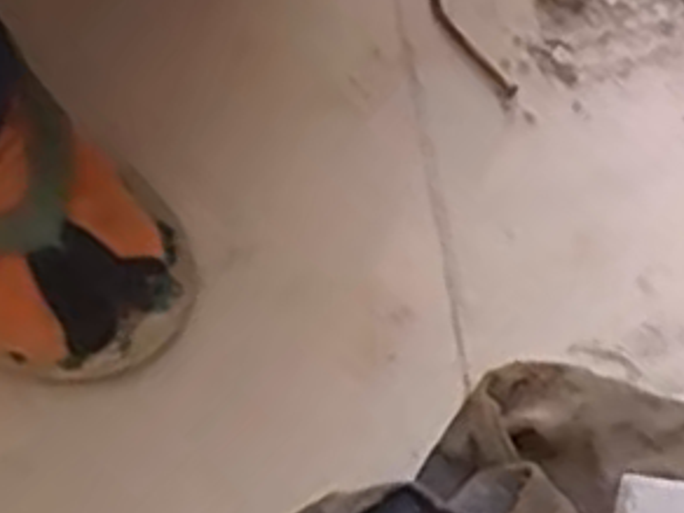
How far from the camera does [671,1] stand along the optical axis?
59.3cm

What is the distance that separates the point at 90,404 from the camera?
600 millimetres

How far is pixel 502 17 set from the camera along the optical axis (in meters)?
0.605

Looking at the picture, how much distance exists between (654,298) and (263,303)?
0.174m

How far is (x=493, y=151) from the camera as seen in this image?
594mm

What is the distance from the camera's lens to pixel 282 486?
0.578 metres

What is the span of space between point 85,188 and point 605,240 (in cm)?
22.8

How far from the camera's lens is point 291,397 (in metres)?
0.587

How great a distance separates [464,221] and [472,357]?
6.1 centimetres

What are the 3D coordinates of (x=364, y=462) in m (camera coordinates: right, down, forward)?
(0.011, 0.088, 0.574)

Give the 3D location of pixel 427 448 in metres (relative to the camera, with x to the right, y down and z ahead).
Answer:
(0.037, 0.082, 0.571)

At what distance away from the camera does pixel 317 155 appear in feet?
1.997

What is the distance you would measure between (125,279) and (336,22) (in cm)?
15.2

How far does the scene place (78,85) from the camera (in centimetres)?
62.5

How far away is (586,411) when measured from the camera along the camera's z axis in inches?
21.58

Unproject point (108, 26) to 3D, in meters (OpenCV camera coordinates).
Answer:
(-0.107, -0.107, 0.629)

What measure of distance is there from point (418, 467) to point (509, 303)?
0.265 feet

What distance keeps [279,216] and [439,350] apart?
0.315 ft
